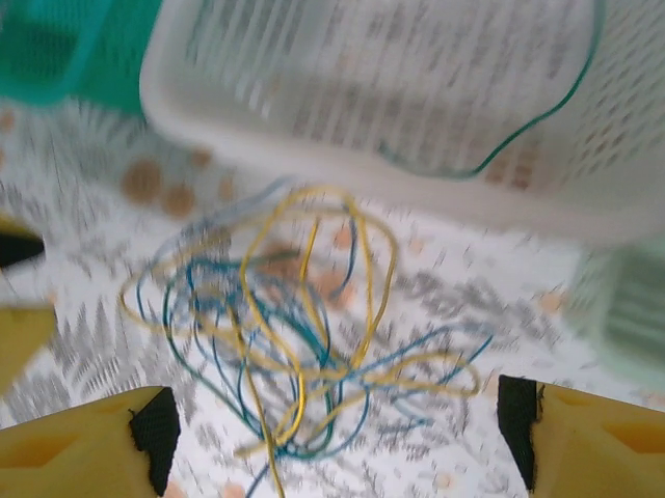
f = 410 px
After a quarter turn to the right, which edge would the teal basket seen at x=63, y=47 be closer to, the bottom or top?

Top

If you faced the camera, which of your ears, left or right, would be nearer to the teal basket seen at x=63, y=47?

Right

